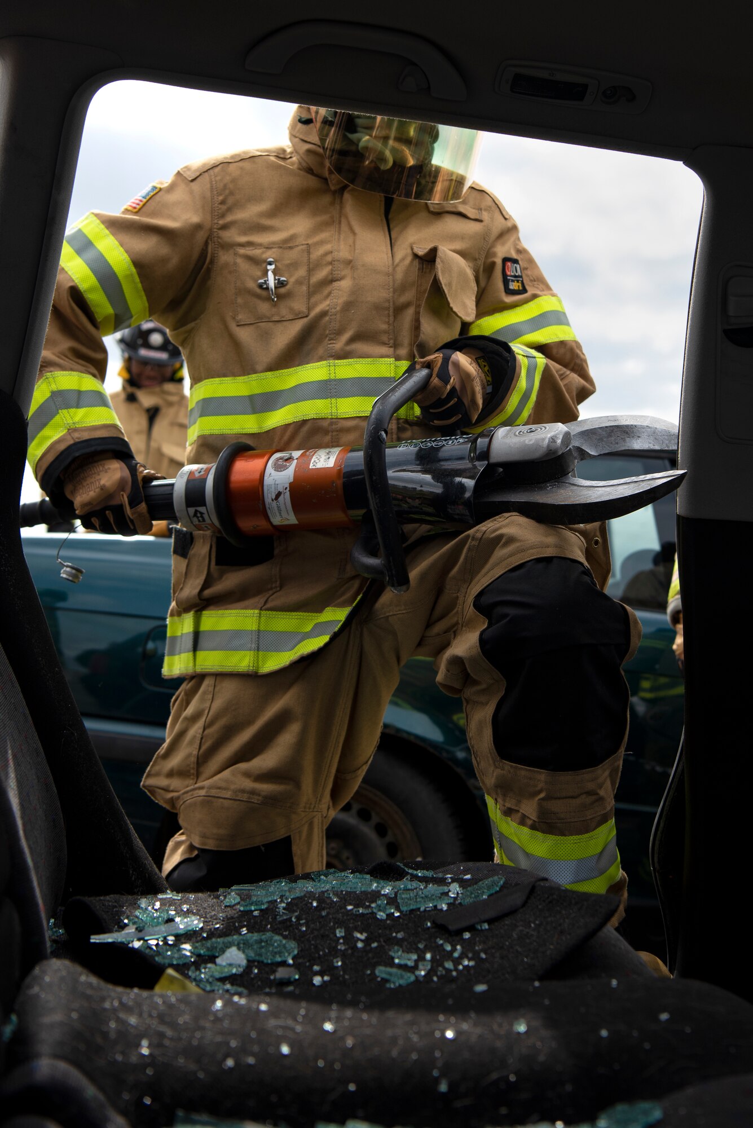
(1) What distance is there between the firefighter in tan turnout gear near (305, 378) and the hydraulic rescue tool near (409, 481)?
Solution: 0.33 m
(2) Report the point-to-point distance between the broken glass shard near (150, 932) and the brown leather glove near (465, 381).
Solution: 0.93 m
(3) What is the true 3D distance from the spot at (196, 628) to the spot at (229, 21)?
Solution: 0.97 m
